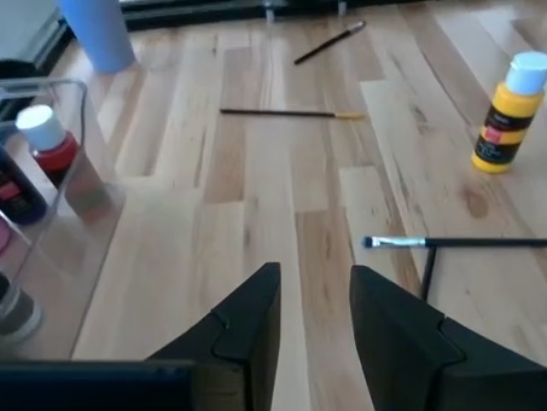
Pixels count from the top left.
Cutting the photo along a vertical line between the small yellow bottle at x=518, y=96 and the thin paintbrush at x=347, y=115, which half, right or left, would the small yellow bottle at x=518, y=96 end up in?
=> right
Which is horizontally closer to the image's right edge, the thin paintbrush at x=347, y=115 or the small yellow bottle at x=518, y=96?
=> the small yellow bottle
